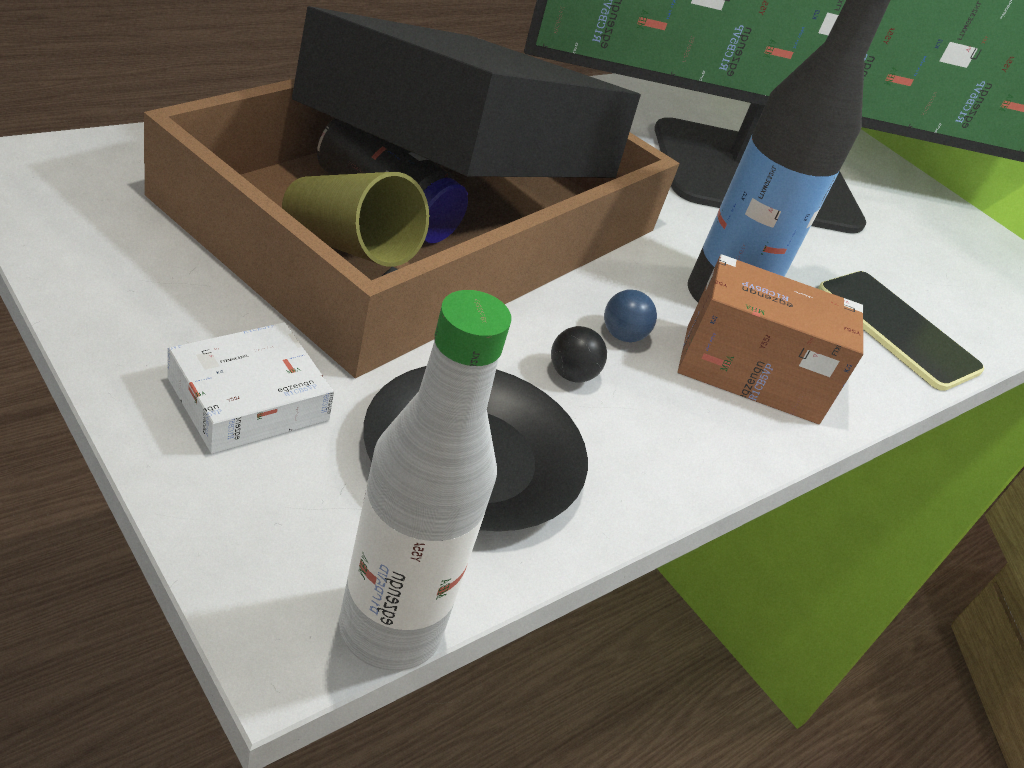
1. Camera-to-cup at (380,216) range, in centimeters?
78.3 cm.
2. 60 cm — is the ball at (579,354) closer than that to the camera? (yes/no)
No.
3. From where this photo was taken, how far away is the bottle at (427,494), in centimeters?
45.0 cm.
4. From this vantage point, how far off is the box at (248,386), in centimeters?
63.6 cm.
